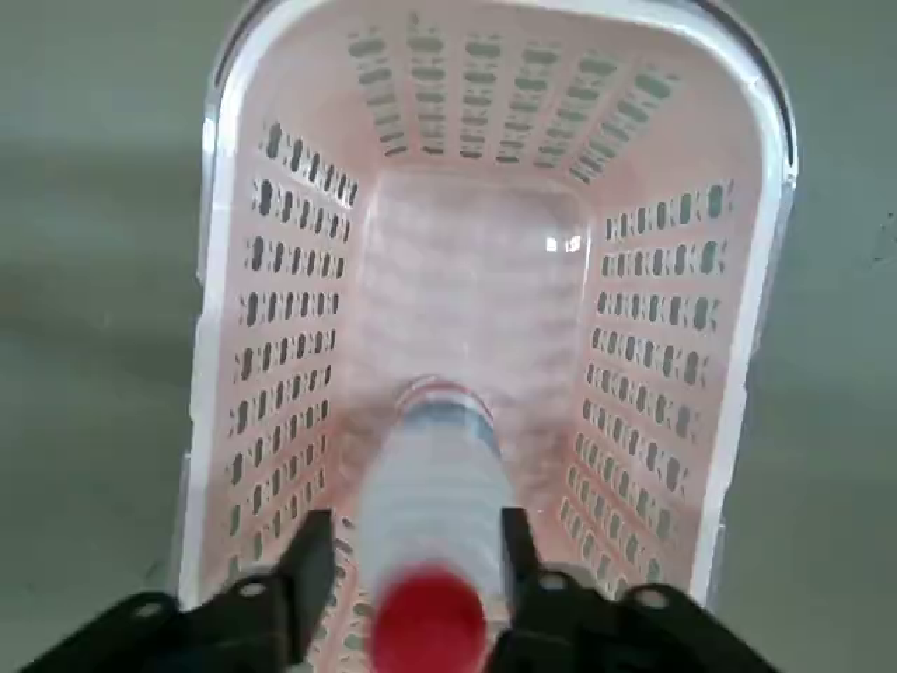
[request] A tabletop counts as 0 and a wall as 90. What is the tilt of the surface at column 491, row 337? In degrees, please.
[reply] 1°
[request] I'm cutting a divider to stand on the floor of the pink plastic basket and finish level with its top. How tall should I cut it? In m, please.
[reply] 0.182 metres
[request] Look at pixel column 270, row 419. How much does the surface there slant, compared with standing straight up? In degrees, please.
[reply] 2°
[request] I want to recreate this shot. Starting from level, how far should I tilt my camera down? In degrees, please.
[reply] 85°
